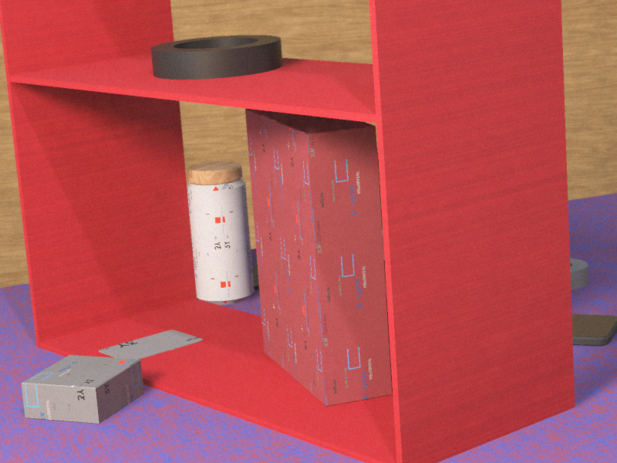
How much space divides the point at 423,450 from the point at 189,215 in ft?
1.792

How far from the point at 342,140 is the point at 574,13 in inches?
134.54

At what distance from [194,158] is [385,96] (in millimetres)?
3533

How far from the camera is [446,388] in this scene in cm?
118.4

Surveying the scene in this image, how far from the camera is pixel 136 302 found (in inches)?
63.78

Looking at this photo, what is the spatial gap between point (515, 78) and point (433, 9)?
101 mm

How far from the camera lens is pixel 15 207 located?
4.632 m

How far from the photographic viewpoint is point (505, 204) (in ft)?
3.937

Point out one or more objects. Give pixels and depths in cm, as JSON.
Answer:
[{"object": "jar", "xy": [220, 232], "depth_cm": 163.7}]

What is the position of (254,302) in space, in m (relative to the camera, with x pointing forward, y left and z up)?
(1.663, 0.057, -0.073)

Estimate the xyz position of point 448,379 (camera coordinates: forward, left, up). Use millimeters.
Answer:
(1184, -104, -110)

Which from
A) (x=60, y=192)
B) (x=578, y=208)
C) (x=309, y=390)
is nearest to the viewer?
(x=309, y=390)

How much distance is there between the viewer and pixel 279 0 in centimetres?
452.4

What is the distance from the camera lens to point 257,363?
56.61 inches

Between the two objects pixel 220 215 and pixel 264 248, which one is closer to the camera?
pixel 264 248

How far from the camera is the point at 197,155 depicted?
4615mm

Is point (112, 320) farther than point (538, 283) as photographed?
Yes

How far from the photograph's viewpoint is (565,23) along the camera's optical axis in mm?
4566
